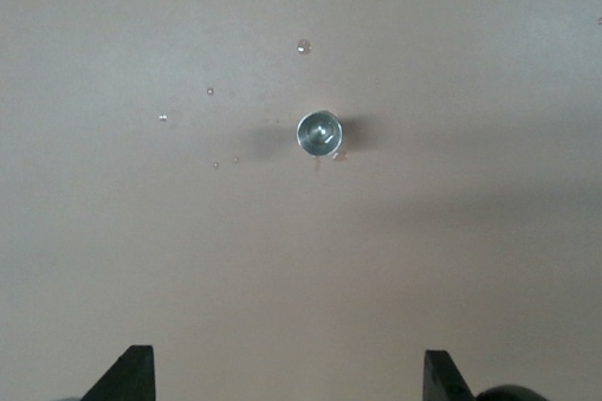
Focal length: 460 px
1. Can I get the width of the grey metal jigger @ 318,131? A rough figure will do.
approx. 5 cm
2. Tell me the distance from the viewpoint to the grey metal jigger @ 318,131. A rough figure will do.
approx. 49 cm
